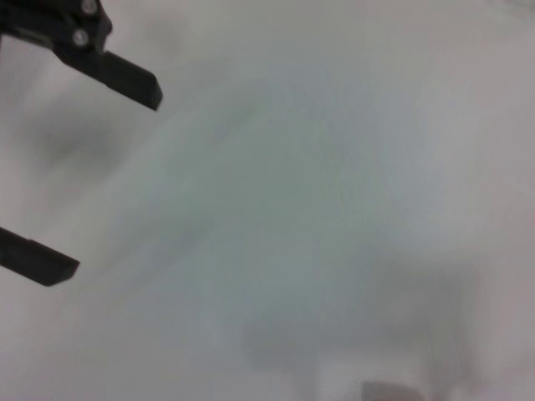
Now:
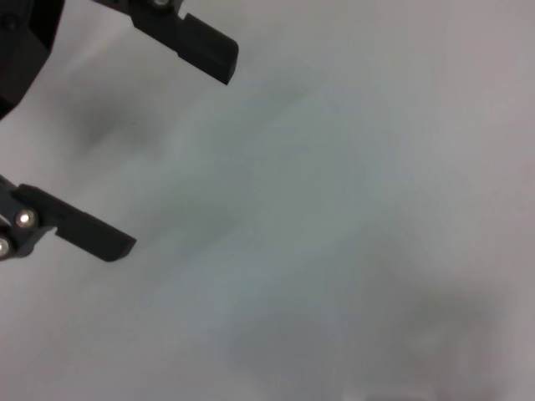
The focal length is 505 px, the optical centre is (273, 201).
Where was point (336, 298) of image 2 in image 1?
[300, 304]
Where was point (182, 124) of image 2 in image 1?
[151, 155]
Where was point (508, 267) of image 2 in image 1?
[451, 264]
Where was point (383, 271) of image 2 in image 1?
[340, 277]
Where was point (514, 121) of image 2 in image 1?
[447, 130]
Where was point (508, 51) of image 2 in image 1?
[438, 66]
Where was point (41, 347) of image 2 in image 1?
[39, 369]
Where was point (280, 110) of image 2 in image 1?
[238, 136]
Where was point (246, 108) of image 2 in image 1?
[207, 136]
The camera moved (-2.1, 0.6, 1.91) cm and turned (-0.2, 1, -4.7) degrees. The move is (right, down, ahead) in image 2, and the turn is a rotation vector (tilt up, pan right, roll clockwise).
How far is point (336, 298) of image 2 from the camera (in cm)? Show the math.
Same point in image 1: (300, 304)
Lens distortion: small
Without the rotation = (300, 304) rotated by (0.2, -1, 4.7) degrees = (283, 304)
Shift in x = 283 - 336 = -53 px
Pixels from centre = 283 - 273 = 10 px
Depth = (focal length * move right - pixels from centre * move ahead) / shift = (505 * (-2.1) - 10 * 1.91) / (-53) = (-1060.5 - 19.1) / (-53) = -1079.6 / (-53) = 20.4 cm
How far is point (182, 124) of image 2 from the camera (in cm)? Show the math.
Same point in image 1: (151, 155)
Lens distortion: small
Without the rotation = (151, 155) rotated by (0.2, -1, 4.7) degrees = (146, 143)
Shift in x = 146 - 182 = -36 px
Pixels from centre = 146 - 273 = -127 px
Depth = (focal length * move right - pixels from centre * move ahead) / shift = (505 * (-2.1) - (-127) * 1.91) / (-36) = (-1060.5 - (-242.57)) / (-36) = -817.93 / (-36) = 22.7 cm
